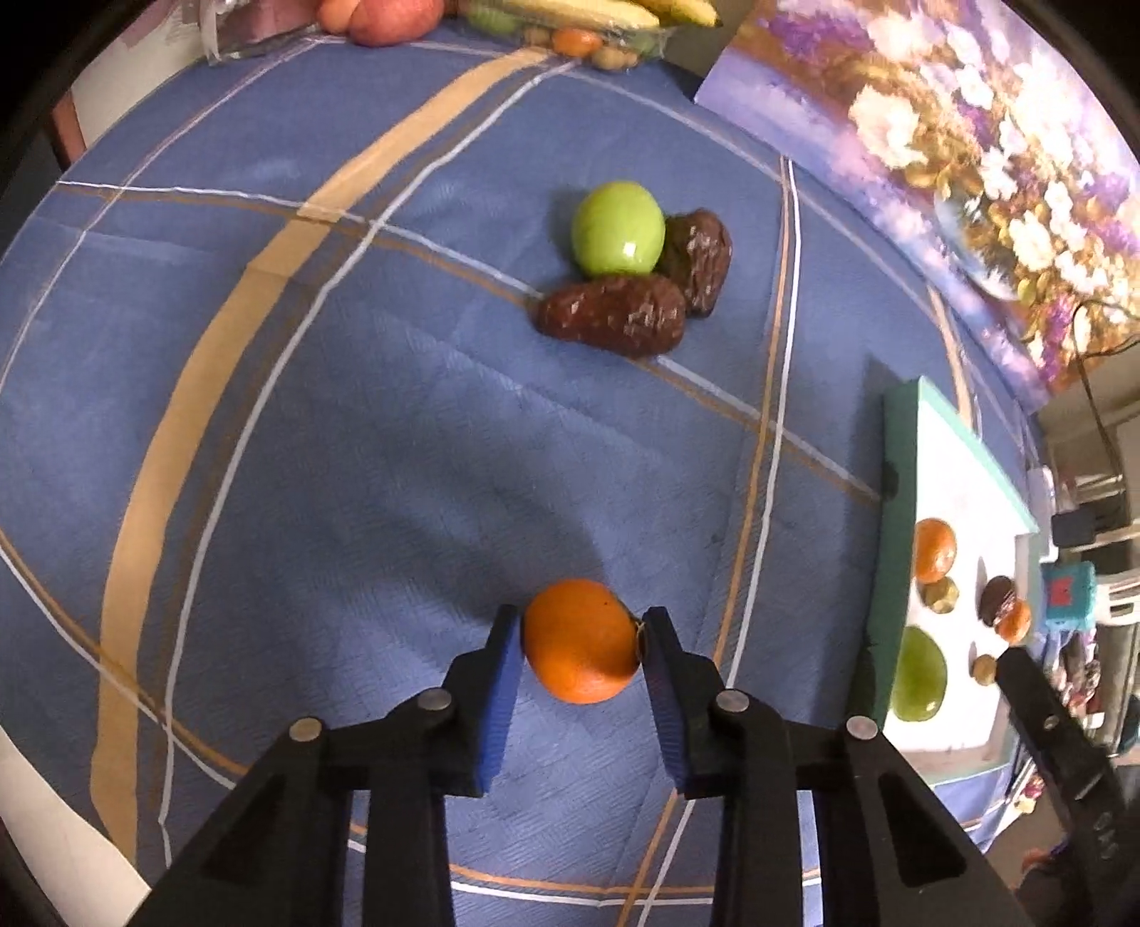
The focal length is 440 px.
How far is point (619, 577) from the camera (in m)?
0.151
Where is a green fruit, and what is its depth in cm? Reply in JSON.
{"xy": [619, 223], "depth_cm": 14.6}
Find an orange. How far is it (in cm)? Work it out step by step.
Position in the image: (579, 635)
Edge pixels: (534, 669), (628, 612)
Size in pixels = sqrt((628 - 534)**2 + (669 - 612)**2) = 110 px
Actual size ~ 2.9 cm
Distance from the camera = focal length * actual size / size in pixels = 440 * 2.9 / 110 = 11.6 cm
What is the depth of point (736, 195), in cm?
21.7
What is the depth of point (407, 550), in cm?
13.1
